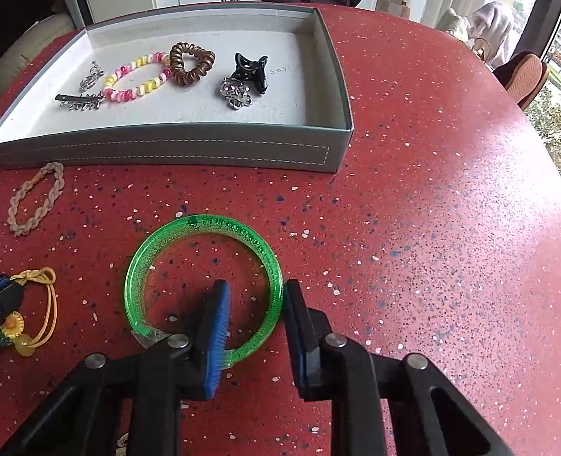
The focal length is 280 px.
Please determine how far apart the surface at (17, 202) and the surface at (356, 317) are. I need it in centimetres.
About 24.4 centimetres apart.
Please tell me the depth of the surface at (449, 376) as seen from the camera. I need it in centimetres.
I'd say 11.5 centimetres.
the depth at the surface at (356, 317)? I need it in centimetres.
The camera is 12.9 centimetres from the surface at (356, 317).
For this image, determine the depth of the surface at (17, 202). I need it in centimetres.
Looks like 13.5 centimetres.
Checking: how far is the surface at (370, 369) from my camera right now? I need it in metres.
0.067 metres or so.
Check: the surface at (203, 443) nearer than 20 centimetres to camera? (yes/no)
yes
